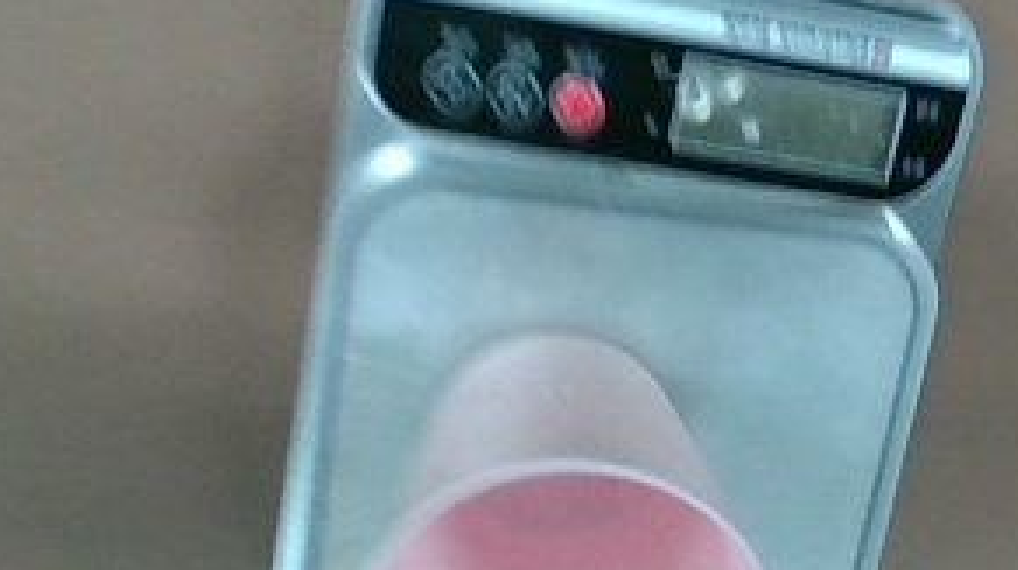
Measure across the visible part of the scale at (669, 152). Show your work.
Real span ≈ 14.4 cm
Edge pixels: (317, 300), (915, 392)
Apparent span = √((915 − 317)² + (392 − 300)²) = 605 px
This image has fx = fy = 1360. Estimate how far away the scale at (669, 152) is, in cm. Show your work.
Distance from the camera = focal length × real span / apparent span = 1360 × 14.4 / 605 = 32.4 cm
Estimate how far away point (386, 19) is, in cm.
30.5
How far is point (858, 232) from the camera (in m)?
0.317
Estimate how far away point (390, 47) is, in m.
0.307
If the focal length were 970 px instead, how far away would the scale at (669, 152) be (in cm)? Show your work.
Distance from the camera = focal length × real span / apparent span = 970 × 14.4 / 605 = 23.1 cm
